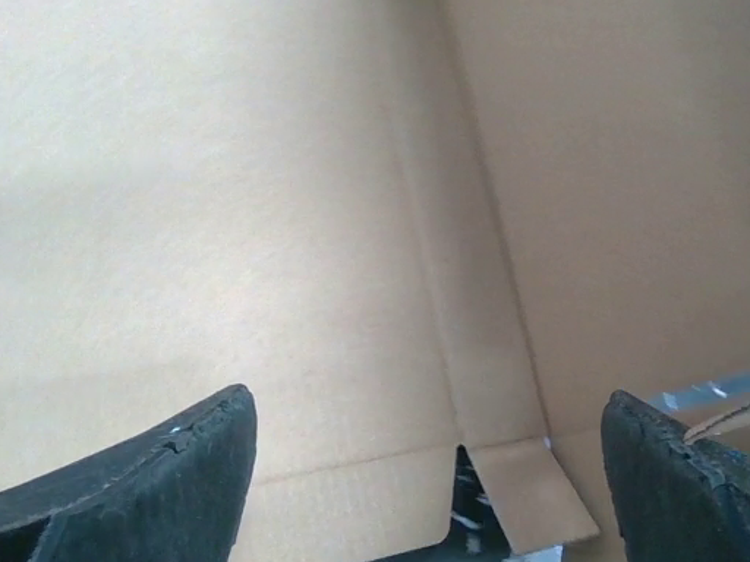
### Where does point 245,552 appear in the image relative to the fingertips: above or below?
below

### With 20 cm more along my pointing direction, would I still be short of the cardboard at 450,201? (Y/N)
N

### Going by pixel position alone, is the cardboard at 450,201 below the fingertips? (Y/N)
N

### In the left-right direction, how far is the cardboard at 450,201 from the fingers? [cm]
0.7 cm to the right

